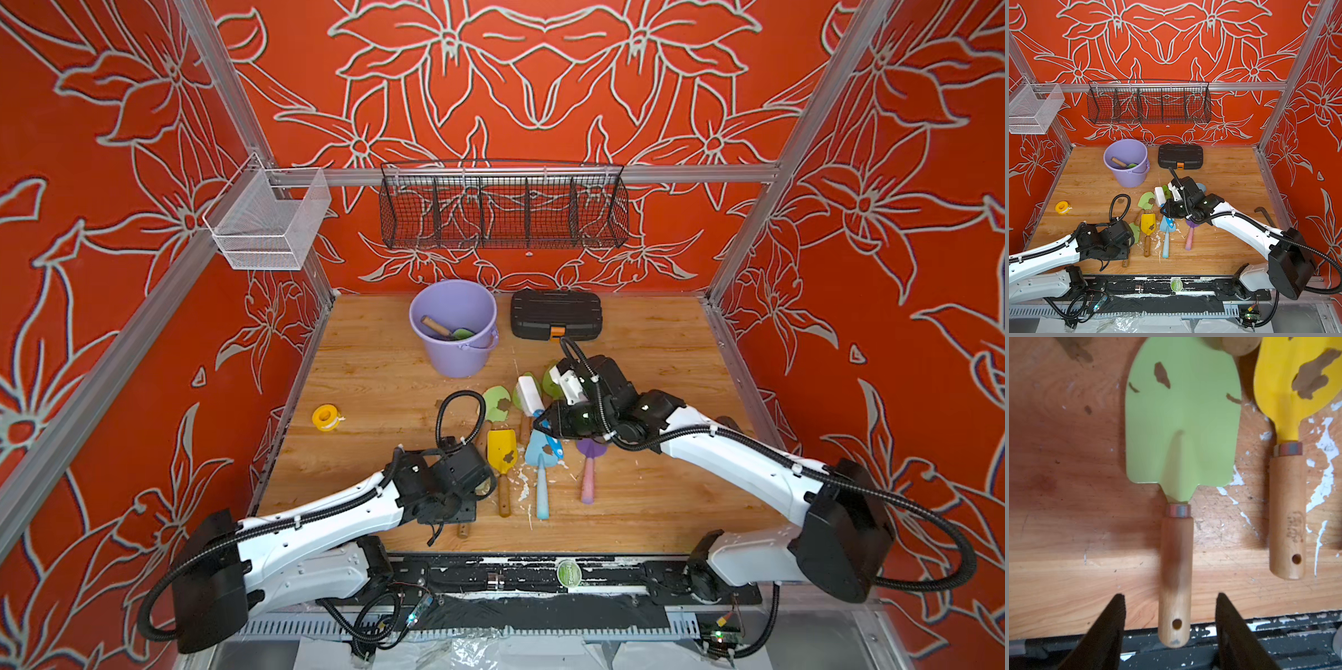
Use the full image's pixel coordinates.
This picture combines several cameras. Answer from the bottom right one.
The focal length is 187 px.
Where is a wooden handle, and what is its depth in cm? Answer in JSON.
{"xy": [1287, 503], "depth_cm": 12.6}
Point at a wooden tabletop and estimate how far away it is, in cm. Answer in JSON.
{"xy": [1012, 539], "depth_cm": 12.8}
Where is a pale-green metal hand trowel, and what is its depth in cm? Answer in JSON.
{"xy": [1182, 423], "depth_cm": 12.6}
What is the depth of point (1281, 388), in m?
0.128
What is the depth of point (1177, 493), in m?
0.131
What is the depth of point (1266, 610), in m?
0.173
